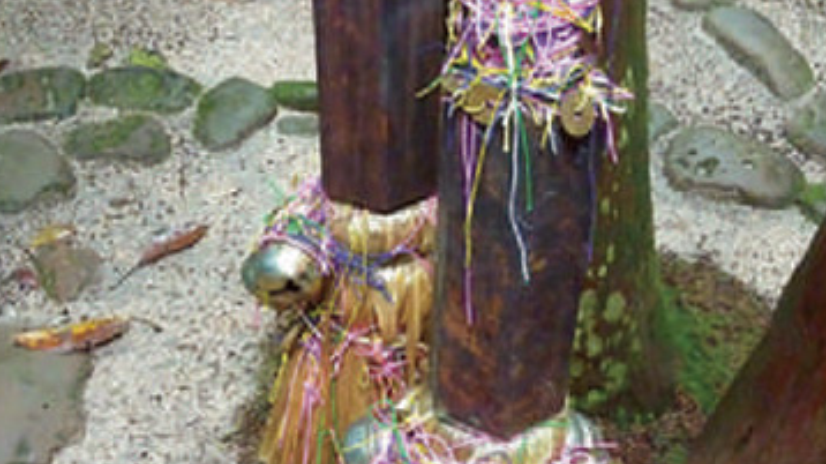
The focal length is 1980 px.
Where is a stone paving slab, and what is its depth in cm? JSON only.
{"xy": [762, 49], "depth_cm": 322.4}
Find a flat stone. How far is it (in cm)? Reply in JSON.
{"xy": [732, 167], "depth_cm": 292.8}
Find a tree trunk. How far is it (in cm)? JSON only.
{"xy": [621, 188], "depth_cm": 224.6}
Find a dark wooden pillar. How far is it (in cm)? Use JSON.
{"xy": [379, 33], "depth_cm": 197.9}
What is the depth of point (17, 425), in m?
2.42
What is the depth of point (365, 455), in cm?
185.9
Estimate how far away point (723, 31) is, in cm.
328.7
